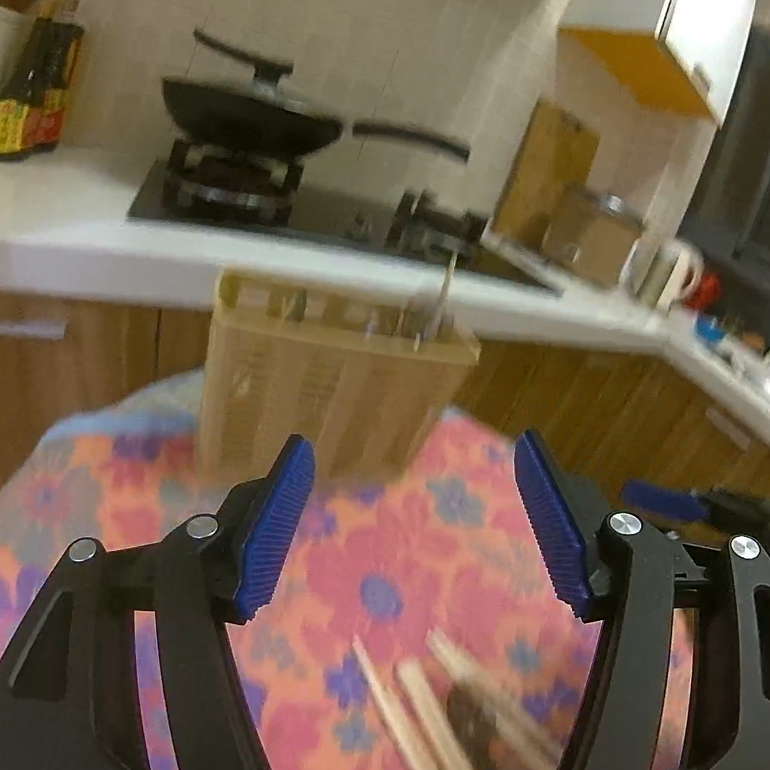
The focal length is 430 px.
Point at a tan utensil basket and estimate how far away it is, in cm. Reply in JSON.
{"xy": [313, 362], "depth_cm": 25.7}
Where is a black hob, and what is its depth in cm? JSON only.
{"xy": [360, 226], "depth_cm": 58.4}
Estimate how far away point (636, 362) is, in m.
0.952
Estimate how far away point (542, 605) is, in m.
0.292
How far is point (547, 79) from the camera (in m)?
1.079
